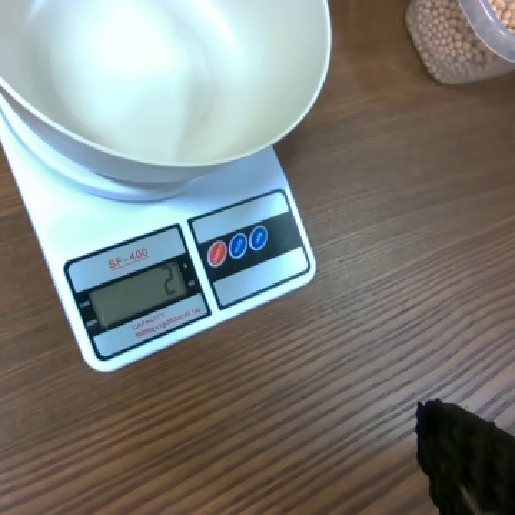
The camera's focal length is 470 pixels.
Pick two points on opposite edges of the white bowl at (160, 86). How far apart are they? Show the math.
Real size ~ 13.3 cm
Opposite edges: (2, 90), (319, 90)
Apparent size = 319 - 2 = 317 px
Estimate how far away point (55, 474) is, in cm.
23.9
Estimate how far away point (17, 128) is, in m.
0.230
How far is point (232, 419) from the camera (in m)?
0.274
